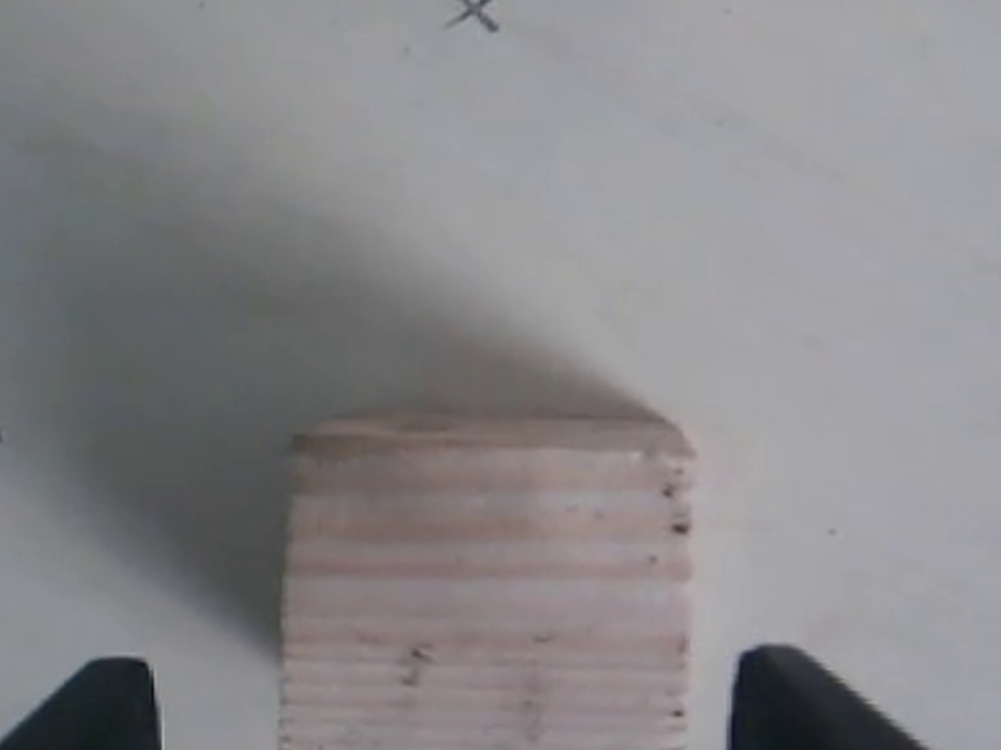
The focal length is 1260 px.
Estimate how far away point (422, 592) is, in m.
0.156
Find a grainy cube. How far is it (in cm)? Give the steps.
Position in the image: (488, 571)
Edge pixels: (285, 630), (686, 640)
Size in pixels = √((686 - 285)² + (640 - 630)²) = 401 px
Actual size ≈ 4.9 cm
Distance from the camera = focal length × actual size / size in pixels = 1260 × 4.9 / 401 = 15.4 cm
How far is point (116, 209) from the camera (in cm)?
21.3
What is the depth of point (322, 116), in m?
0.207
